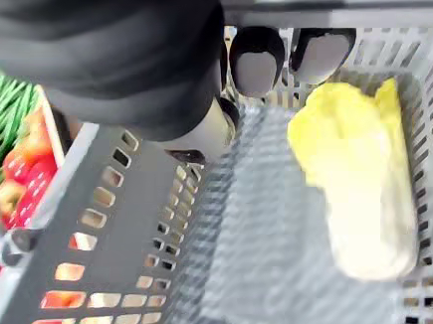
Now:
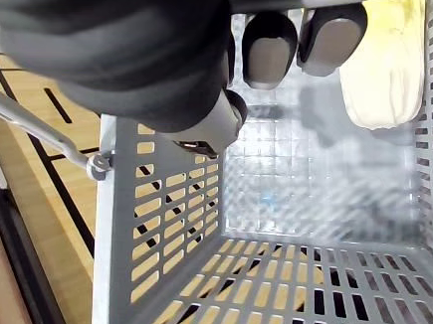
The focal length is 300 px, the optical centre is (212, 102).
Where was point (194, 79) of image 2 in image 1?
on the gripper
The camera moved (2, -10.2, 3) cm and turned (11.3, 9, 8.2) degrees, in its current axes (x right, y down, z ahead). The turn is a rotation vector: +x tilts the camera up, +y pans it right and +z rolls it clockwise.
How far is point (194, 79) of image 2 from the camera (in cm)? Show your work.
Match in image 1: it moves with the camera, so can't triangulate
Depth ≈ 6.4 cm
